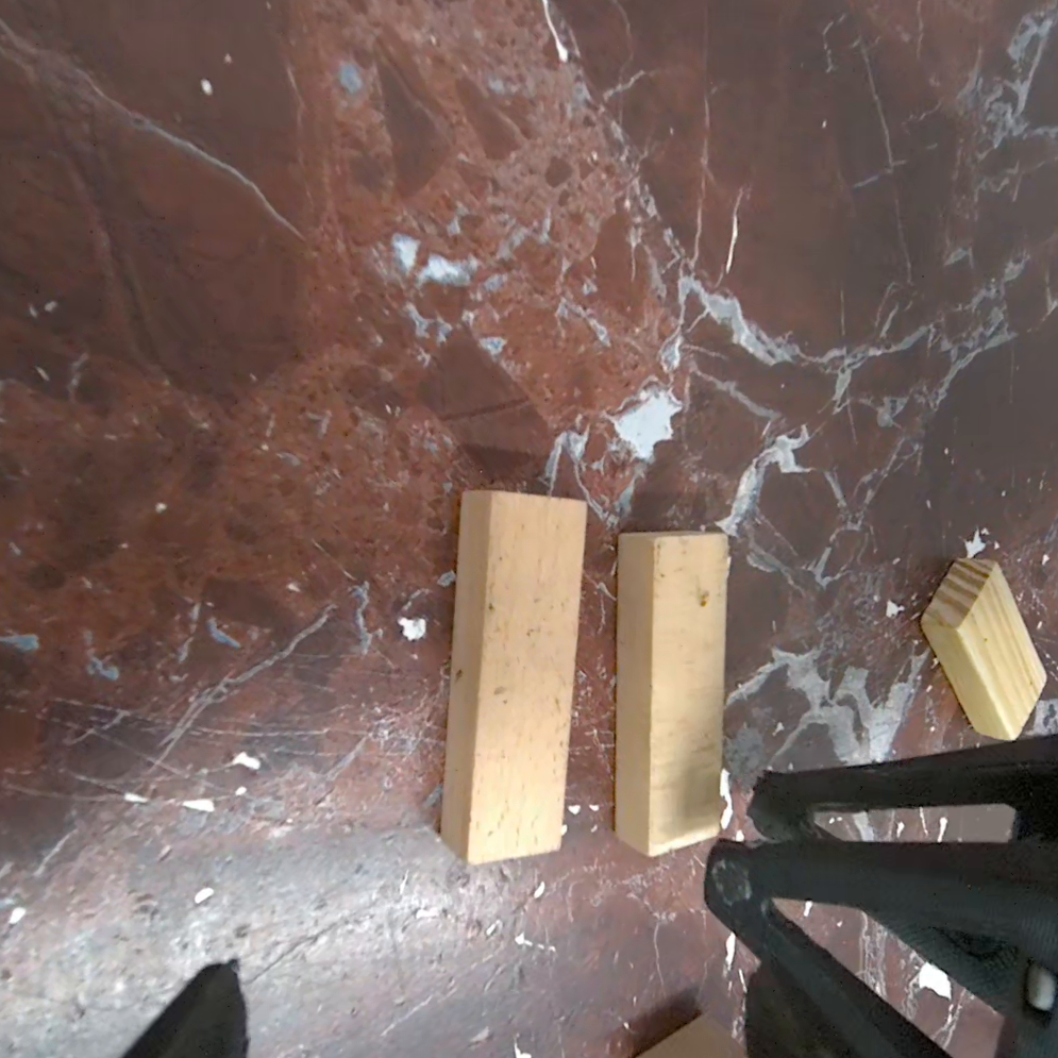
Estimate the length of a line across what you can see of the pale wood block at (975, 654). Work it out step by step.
Physical size ≈ 3.4 cm
Opposite edges: (944, 670), (1026, 629)
Apparent size = √((1026 - 944)² + (670 - 629)²) = 92 px
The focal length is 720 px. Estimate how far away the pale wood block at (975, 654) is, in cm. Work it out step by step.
Distance from the camera = focal length × physical size / apparent size = 720 × 3.4 / 92 = 26.6 cm
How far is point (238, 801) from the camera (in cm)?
14.4
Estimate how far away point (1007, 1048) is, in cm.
12.8
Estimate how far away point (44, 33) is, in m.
0.116
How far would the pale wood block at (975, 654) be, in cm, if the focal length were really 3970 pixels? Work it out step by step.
Distance from the camera = focal length × physical size / apparent size = 3970 × 3.4 / 92 = 146.7 cm
